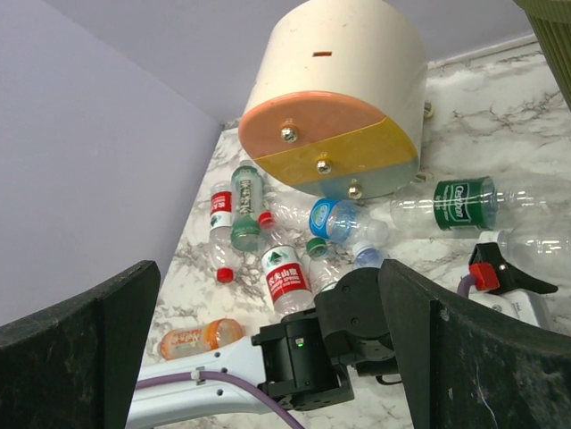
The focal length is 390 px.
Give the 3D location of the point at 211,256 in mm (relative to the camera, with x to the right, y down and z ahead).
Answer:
(-147, 82, 768)

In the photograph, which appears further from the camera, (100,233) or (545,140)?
(100,233)

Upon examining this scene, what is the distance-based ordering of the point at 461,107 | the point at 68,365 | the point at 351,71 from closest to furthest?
the point at 68,365 < the point at 351,71 < the point at 461,107

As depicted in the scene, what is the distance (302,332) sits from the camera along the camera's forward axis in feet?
1.104

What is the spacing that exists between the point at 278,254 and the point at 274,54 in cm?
29.8

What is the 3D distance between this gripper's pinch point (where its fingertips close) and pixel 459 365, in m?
0.082

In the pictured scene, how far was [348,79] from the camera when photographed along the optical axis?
421mm

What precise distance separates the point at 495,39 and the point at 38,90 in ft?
2.822

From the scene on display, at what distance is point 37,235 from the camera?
2.590 ft

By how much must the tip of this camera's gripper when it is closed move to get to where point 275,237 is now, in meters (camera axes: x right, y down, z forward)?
(-0.012, 0.022, 0.549)

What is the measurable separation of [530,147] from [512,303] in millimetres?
314

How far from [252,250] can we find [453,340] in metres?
0.676

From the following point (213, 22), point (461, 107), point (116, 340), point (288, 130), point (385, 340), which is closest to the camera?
point (116, 340)

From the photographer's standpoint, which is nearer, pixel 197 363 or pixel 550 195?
pixel 197 363

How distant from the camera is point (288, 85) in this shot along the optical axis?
0.441m

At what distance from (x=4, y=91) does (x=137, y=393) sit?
71.3 centimetres

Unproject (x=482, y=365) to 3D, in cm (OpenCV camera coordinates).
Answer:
(3.7, 2.9, 7.3)

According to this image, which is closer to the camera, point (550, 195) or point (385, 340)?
point (385, 340)

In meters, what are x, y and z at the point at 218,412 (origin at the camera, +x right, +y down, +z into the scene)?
(-0.060, 0.176, 0.341)

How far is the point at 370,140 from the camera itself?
0.462 metres

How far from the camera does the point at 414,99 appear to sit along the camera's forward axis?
490 mm

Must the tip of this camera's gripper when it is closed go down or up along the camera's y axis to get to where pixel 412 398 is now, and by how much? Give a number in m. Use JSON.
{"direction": "down", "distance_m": 0.034}

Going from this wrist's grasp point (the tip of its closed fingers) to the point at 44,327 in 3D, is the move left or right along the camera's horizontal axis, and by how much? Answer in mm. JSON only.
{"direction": "left", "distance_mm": 45}

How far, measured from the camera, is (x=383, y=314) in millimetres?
284

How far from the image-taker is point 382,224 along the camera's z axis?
1.784 ft

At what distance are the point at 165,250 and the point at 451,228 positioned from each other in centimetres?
73.1

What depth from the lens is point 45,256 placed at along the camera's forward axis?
0.799 m
